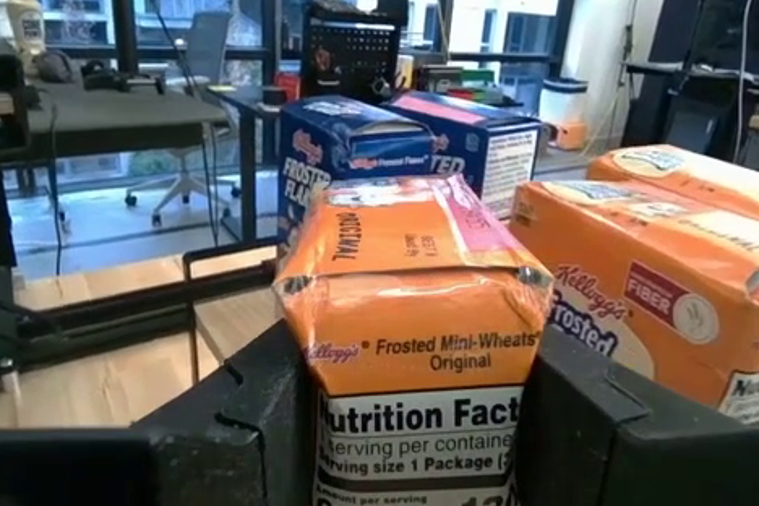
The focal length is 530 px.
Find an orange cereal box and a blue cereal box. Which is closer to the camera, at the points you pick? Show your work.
Orange cereal box: at (411, 286), depth ≈ 7.6 cm
Blue cereal box: at (346, 140), depth ≈ 19.9 cm
Compare the depths: 7.6 < 19.9
Closer to the camera: orange cereal box
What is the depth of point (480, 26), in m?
4.38
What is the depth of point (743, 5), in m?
2.85
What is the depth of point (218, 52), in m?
3.03
